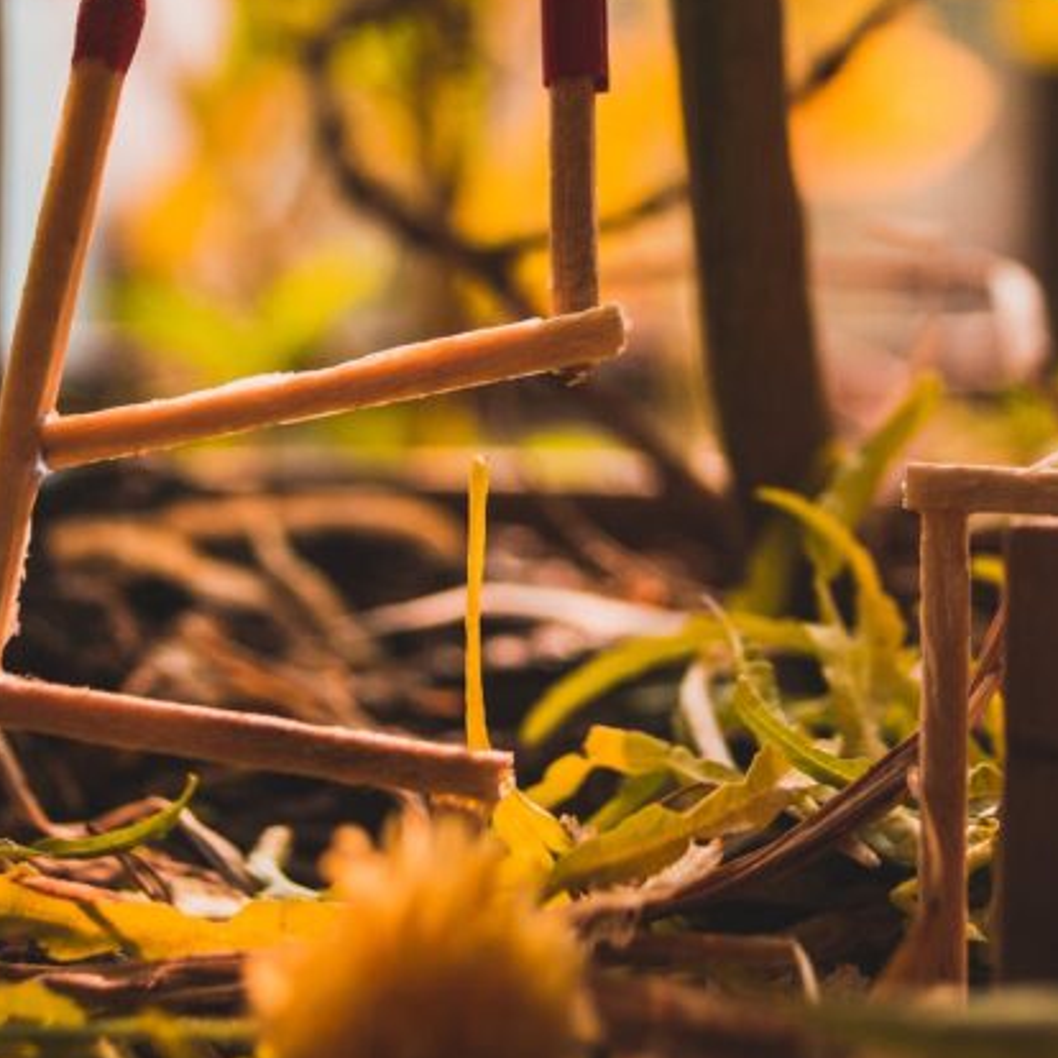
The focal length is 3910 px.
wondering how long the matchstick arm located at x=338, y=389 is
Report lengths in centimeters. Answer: I'd say 2.7 centimeters.
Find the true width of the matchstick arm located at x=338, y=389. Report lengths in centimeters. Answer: The matchstick arm located at x=338, y=389: about 0.2 centimeters.
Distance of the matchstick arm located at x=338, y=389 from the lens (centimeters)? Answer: Estimated at 17.6 centimeters.
